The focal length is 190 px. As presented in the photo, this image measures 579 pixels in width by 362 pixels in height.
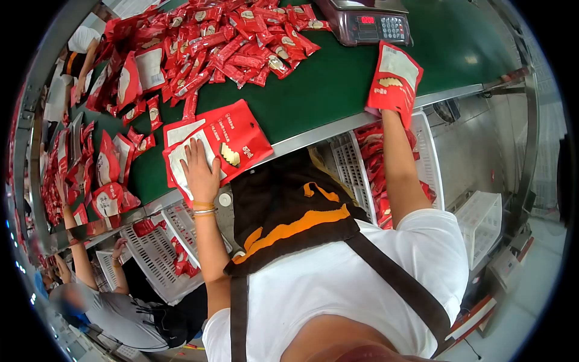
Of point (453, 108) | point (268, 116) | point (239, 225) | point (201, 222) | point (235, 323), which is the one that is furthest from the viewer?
point (453, 108)

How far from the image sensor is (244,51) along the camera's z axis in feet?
1.412

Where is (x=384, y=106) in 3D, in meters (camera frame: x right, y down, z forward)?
(0.266, -0.207, 0.434)

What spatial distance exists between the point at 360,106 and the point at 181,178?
1.816 ft

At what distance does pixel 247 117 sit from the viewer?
431 mm

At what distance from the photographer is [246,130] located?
0.426m

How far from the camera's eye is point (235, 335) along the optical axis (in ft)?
0.582

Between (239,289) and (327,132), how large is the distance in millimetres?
444

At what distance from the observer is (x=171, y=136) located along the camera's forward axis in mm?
494

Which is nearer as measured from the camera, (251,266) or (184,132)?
(251,266)

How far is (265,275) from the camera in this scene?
240 mm

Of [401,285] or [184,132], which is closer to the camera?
[401,285]

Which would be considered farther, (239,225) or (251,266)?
(239,225)

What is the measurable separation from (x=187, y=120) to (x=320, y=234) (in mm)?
484

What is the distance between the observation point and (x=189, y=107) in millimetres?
463

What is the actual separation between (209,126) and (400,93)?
21.09 inches

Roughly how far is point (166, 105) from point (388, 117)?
0.689 meters

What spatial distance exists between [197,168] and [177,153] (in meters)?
0.105

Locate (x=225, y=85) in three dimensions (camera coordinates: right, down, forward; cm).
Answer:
(-19.0, -28.7, 48.2)

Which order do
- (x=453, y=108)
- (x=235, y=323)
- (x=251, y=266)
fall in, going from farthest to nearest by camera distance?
(x=453, y=108)
(x=251, y=266)
(x=235, y=323)

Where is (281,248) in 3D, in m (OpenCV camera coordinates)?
(-0.010, 0.097, 0.255)

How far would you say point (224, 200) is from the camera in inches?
36.29

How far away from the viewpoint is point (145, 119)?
497 millimetres
